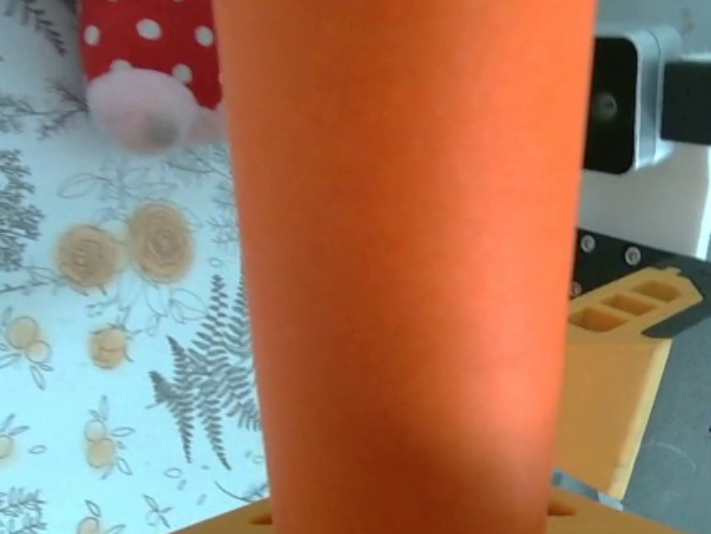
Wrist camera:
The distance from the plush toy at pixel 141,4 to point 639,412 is 0.234 m.
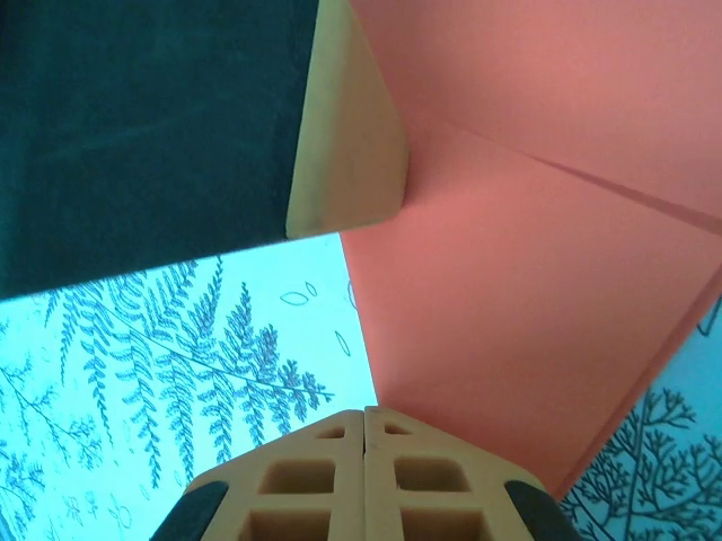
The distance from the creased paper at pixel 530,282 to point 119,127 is 0.069 m.
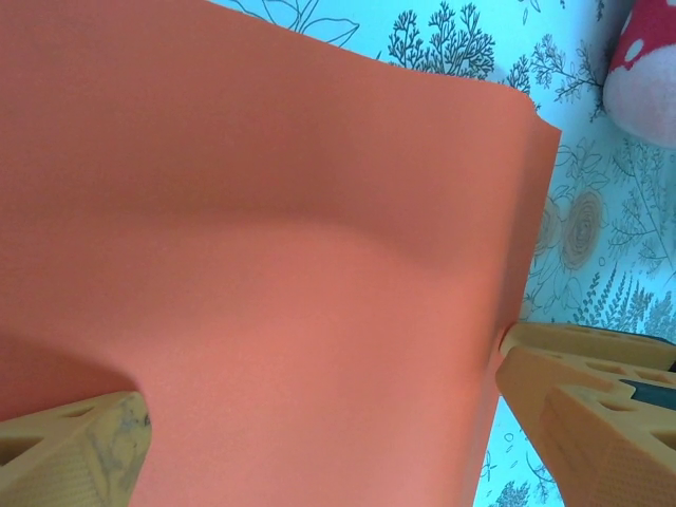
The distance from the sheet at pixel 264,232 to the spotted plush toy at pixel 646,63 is 0.150 m.
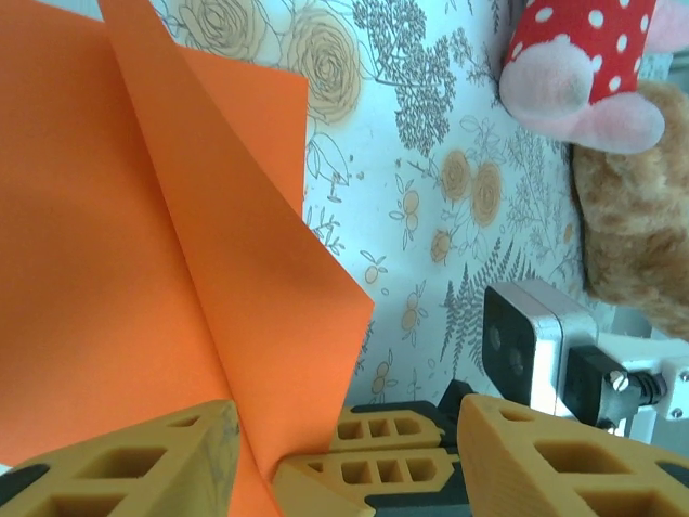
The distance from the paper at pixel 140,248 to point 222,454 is 0.062 m.
